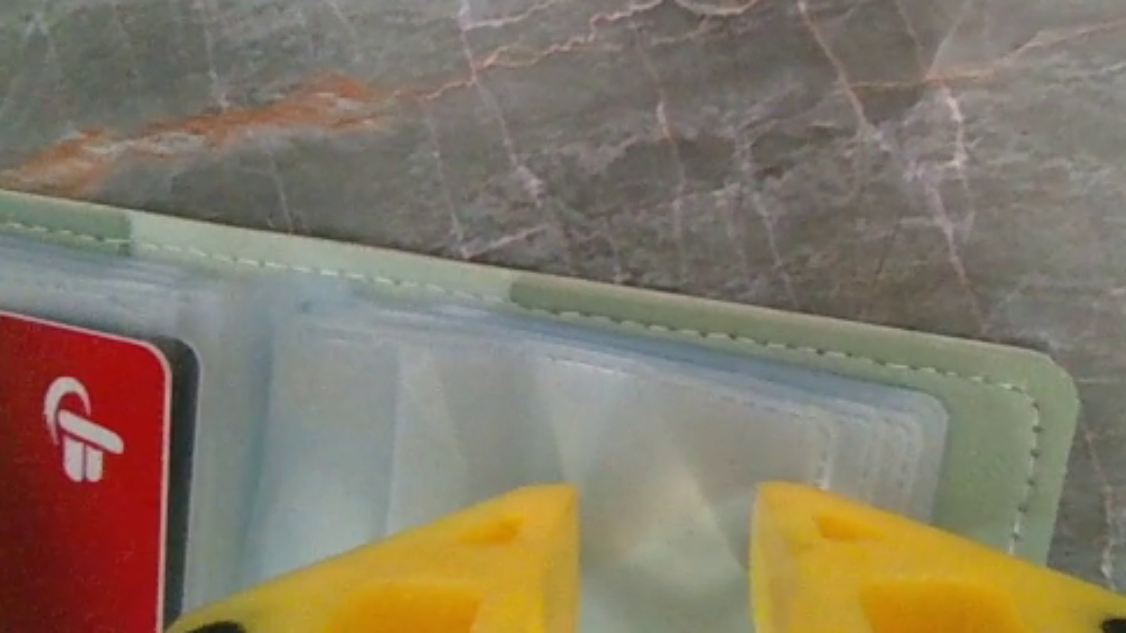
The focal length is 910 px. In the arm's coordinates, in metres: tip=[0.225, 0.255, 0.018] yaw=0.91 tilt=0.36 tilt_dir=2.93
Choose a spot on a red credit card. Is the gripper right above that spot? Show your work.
Red credit card: pixel (63, 422)
Going straight down, the gripper lands at: (672, 512)
Error right in the picture ≈ -0.060 m
Error up in the picture ≈ 0.012 m
Picture right, in the arm's axes = (cos(yaw), sin(yaw)) = (cos(0.91), sin(0.91)) = (0.614, 0.790)
Picture up, in the arm's axes = (-sin(yaw), cos(yaw)) = (-0.790, 0.614)
Move = error right · picture right + error up · picture up = -0.060 · (0.614, 0.790) + 0.012 · (-0.790, 0.614) = (-0.046, -0.040) m
New position = tip + move = (0.225, 0.255) + (-0.046, -0.040) = (0.179, 0.215) m
Length of the move = √((-0.046)² + (-0.040)²) = 0.061 m
Lined up (within 0.02 m)? 0.061 ≥ 0.02, so no
